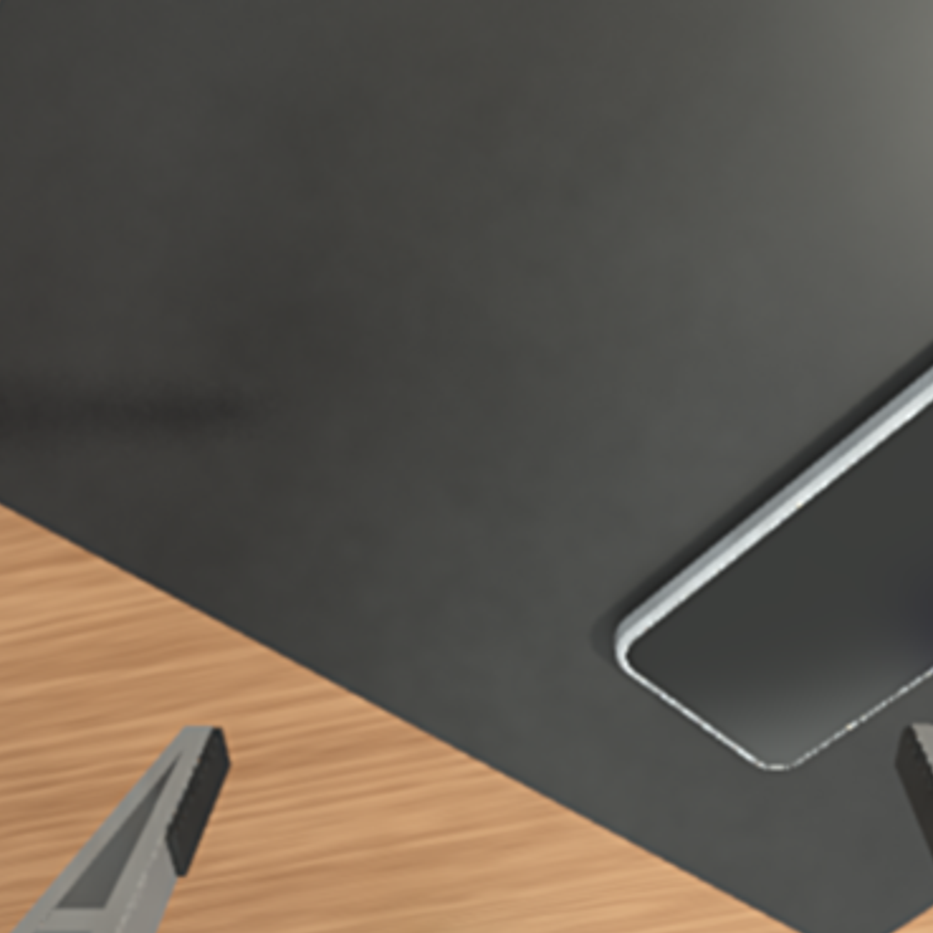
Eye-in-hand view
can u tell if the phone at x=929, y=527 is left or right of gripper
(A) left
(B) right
B
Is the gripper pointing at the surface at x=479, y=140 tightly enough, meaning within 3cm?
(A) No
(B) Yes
A
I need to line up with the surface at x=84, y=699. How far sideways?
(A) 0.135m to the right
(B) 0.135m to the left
B
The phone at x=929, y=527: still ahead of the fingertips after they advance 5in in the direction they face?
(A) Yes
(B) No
B
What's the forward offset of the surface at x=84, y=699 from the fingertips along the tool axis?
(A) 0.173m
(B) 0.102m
B
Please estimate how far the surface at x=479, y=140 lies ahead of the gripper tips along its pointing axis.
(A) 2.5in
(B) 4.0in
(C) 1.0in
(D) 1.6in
B
